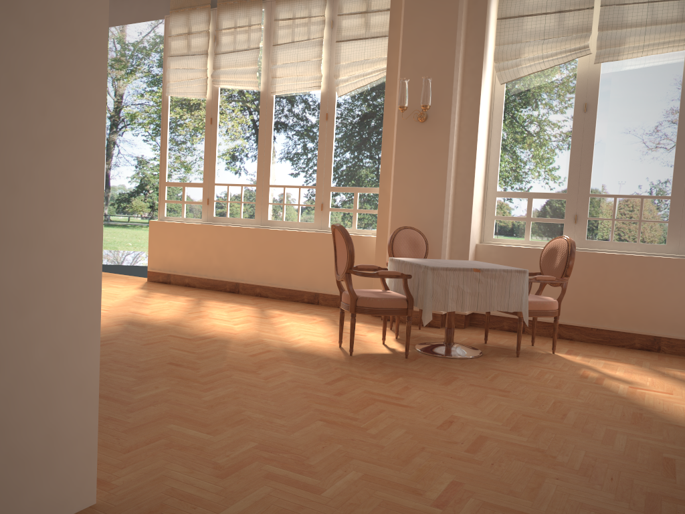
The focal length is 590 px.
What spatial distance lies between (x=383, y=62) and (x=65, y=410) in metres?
5.20

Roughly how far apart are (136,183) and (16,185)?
12.3 m

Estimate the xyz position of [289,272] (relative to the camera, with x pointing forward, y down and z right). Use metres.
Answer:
(6.73, 0.10, -0.60)

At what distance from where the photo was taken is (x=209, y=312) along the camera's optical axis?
5696mm

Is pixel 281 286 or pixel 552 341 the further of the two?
pixel 281 286

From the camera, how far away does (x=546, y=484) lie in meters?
2.26

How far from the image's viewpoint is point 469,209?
18.0ft

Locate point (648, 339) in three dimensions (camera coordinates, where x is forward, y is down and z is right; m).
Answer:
(5.00, 0.64, 2.58)

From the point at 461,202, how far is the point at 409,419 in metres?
3.03

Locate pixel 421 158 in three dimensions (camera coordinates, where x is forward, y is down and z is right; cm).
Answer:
(554, -98, 74)

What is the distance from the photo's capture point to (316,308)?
6285 millimetres

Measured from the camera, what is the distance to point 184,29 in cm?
747

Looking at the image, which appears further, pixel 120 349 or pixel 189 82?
pixel 189 82

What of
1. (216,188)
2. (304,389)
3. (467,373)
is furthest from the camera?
(216,188)

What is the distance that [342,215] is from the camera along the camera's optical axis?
6.55 metres

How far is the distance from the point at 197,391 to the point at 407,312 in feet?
5.37

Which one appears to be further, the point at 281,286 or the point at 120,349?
the point at 281,286

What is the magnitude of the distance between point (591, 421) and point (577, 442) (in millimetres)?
368

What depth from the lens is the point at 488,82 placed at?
558 cm

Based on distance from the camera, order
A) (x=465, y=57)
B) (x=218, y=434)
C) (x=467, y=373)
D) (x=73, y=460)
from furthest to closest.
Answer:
1. (x=465, y=57)
2. (x=467, y=373)
3. (x=218, y=434)
4. (x=73, y=460)

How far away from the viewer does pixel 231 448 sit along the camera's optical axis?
2.44 meters

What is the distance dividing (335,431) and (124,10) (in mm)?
7525

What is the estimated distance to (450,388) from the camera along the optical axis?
11.6 ft
